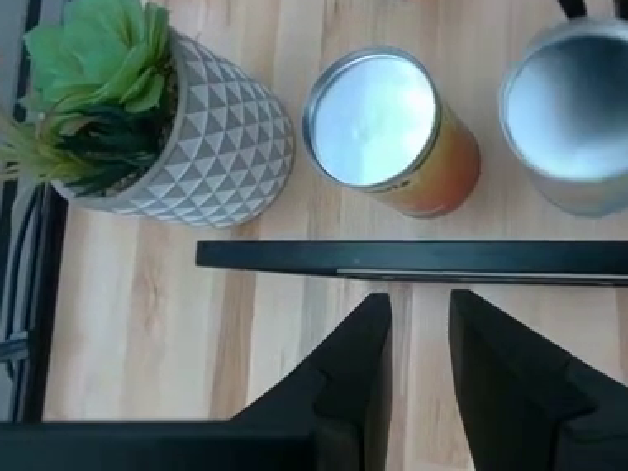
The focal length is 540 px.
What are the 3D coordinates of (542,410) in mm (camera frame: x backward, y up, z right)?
(-59, -20, 26)

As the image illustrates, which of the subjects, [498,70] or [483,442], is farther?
[498,70]

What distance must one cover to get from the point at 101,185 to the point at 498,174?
256 millimetres

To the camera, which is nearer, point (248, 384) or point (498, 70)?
point (498, 70)

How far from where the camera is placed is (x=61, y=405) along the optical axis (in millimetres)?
527

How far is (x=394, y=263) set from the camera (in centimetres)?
19.7

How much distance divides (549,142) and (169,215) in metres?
0.26

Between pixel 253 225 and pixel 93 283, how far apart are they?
18.4 centimetres

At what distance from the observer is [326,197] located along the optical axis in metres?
0.42

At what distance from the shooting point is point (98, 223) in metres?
0.53

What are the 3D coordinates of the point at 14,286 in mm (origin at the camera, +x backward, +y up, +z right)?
(-549, -49, -289)

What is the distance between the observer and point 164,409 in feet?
1.54

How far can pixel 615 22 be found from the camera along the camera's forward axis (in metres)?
0.20

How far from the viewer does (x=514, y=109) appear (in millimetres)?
219

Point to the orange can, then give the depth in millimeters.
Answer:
[384,136], 242 millimeters

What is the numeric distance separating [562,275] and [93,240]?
464mm

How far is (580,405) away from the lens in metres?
0.06

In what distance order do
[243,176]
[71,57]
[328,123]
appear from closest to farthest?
[328,123] < [71,57] < [243,176]
